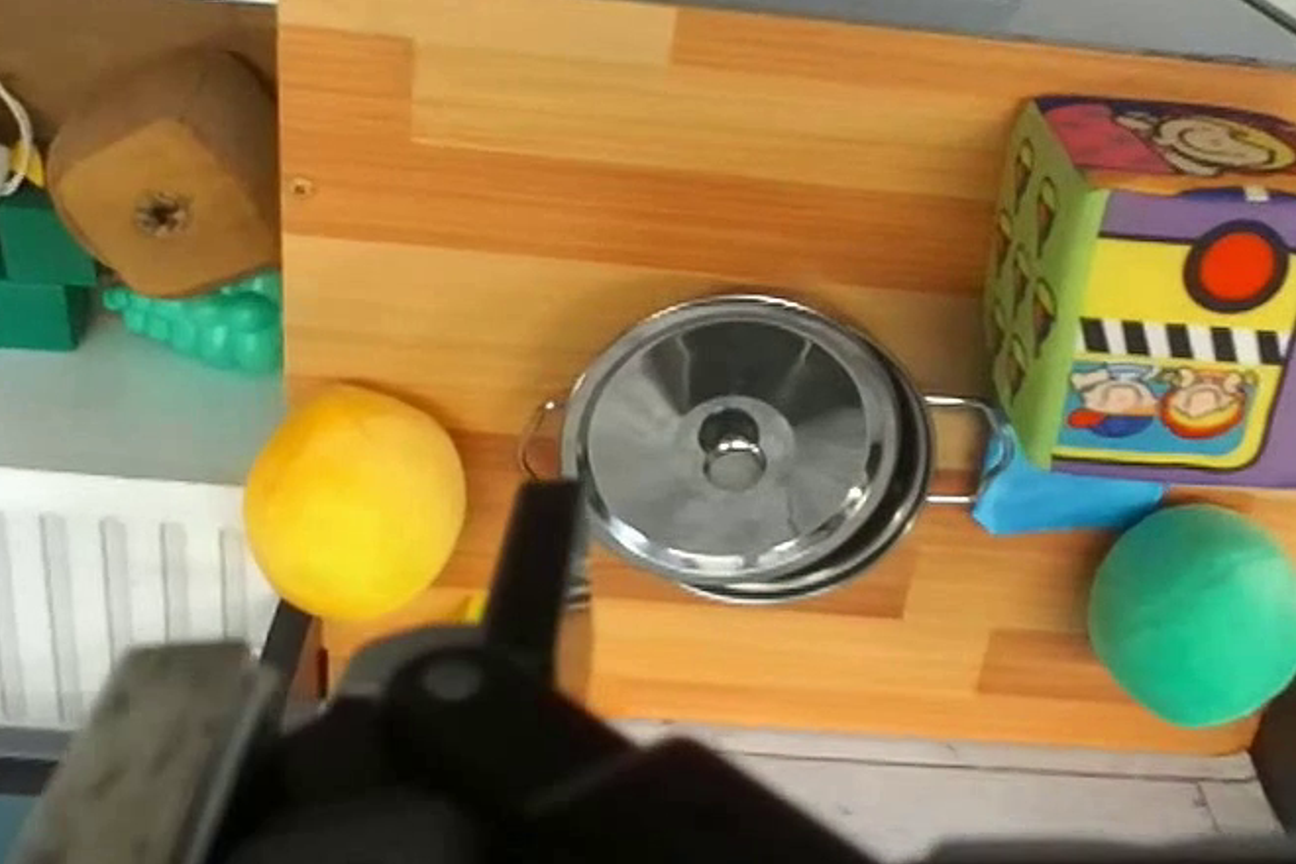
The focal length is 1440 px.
Operator: Suppose the lens faces north horizontally: is the cube seen at 1198,246 more to the west or east of the image centre?
Robot: East
Operator: If a level laser beam moves upward across the image from its bottom, which of the cube seen at 1198,246 or the green ball seen at 1198,595 does it cross first?
Robot: The green ball
Operator: After turning this image 90 degrees to the left, is the green ball seen at 1198,595 in the bottom or top half?
Robot: Top
